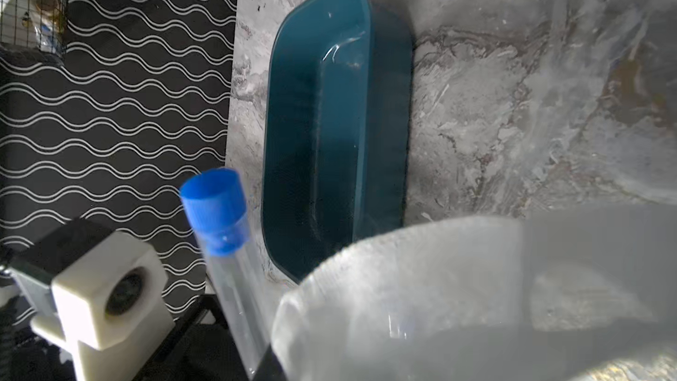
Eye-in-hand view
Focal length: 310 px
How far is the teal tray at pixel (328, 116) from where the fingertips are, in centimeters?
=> 28.4 centimeters.
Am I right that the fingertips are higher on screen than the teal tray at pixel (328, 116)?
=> No.
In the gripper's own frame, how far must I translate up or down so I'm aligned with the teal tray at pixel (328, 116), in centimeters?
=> Down by 3.4 centimeters.
